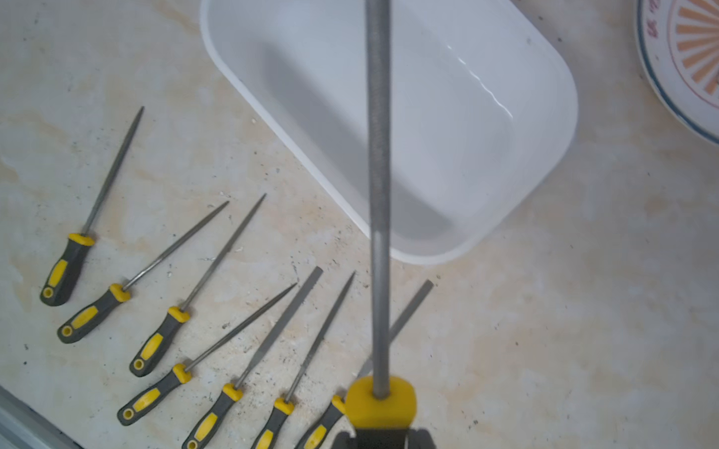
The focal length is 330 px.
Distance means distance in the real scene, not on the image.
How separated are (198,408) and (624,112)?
16.42 inches

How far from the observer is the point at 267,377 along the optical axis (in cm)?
28.1

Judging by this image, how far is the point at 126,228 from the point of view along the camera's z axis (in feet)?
1.002

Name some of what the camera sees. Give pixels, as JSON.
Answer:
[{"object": "file", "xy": [379, 137]}]

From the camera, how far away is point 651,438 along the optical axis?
239mm

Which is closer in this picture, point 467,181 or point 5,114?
point 467,181

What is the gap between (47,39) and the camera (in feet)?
1.072

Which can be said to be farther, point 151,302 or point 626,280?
point 151,302

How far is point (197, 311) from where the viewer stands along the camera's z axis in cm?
29.2

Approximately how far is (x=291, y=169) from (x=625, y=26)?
0.294 metres

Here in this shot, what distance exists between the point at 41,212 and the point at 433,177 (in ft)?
1.126

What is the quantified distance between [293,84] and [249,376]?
0.232 meters

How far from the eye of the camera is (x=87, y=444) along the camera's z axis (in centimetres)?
29.6

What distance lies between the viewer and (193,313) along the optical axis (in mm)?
292

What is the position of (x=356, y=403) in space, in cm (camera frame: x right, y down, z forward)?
(0.0, 3.9, 7.7)

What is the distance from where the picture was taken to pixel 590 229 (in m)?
0.254

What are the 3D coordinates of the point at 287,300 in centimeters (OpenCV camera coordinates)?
(-5.9, 6.0, 28.3)
